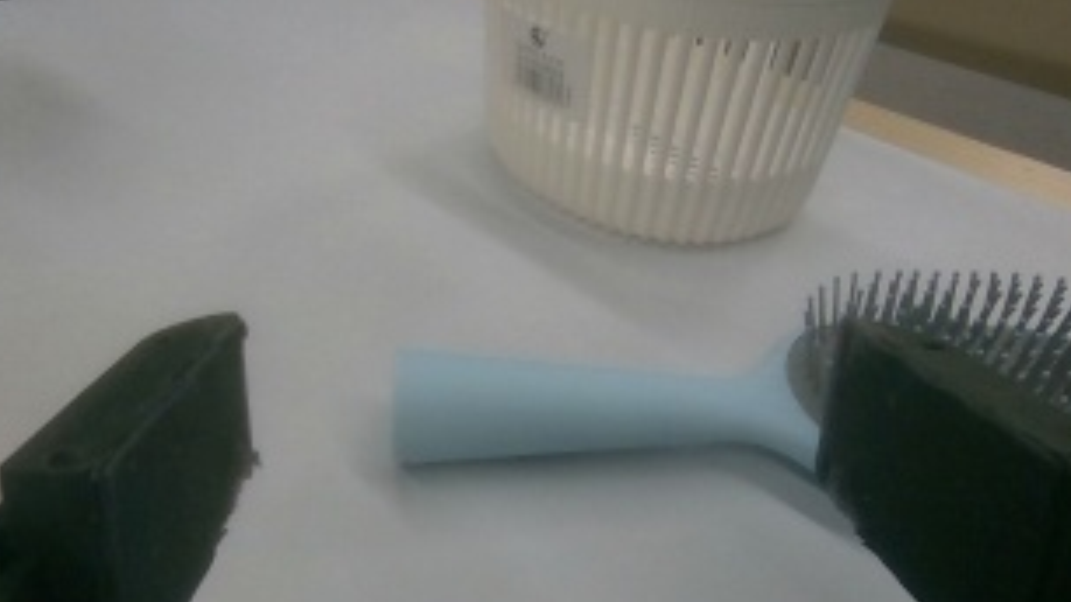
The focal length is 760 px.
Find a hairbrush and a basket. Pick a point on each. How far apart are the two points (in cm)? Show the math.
Hairbrush: pixel (600, 404), depth ~ 20.7 cm
Basket: pixel (687, 78), depth ~ 24.8 cm
Offset in the image plane ~ 10.7 cm
Depth offset = 24.8 - 20.7 = 4.1 cm
Distance = sqrt(offset in the image plane**2 + depth offset**2) = sqrt(10.7**2 + 4.1**2) = 11.5 cm
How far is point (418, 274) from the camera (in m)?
0.277
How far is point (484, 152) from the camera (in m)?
0.352
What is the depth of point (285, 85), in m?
0.407
